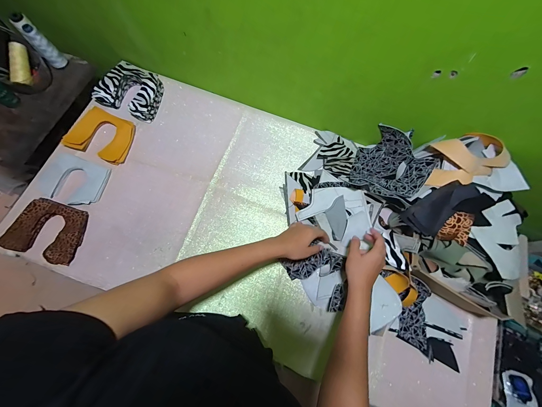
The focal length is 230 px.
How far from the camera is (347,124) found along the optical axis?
2.106ft

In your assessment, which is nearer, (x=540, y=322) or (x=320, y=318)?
(x=320, y=318)

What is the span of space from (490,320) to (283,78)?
0.752 metres

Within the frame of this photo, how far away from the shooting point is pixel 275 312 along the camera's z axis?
21.74 inches

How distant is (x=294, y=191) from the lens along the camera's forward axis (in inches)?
24.51

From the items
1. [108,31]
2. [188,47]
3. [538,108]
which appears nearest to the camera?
[538,108]

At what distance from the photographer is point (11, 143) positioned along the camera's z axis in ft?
2.246

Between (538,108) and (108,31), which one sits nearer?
(538,108)

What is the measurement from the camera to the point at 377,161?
629 millimetres

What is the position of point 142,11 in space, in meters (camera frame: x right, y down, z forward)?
(-0.302, -0.450, 0.551)

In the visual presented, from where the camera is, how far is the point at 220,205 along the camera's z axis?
622 mm

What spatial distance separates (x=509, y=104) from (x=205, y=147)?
0.679m

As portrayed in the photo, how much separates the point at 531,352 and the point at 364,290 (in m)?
0.590

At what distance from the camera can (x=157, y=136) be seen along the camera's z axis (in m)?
0.673

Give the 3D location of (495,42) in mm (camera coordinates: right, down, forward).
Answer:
(344, -247, 359)

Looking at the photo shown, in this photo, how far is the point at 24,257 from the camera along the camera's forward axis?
1.843 ft

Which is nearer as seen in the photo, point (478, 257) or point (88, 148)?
point (478, 257)

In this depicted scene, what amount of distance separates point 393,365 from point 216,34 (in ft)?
2.809

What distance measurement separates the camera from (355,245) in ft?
1.547

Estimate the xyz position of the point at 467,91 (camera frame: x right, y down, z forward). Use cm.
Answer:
(37.1, -21.3, 44.4)

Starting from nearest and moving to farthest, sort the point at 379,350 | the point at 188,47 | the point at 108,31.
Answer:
the point at 379,350, the point at 188,47, the point at 108,31

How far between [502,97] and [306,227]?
1.426ft

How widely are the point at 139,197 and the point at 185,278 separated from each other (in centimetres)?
35.8
